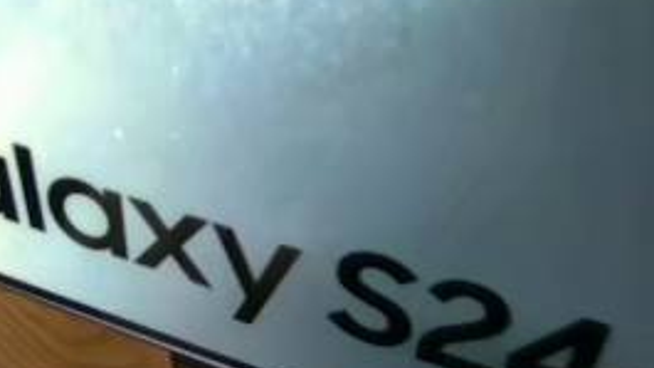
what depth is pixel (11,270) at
2.7 inches
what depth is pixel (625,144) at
1.8 inches
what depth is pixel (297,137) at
2.1 inches
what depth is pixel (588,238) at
2.0 inches
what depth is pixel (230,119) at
2.1 inches
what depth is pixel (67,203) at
2.4 inches
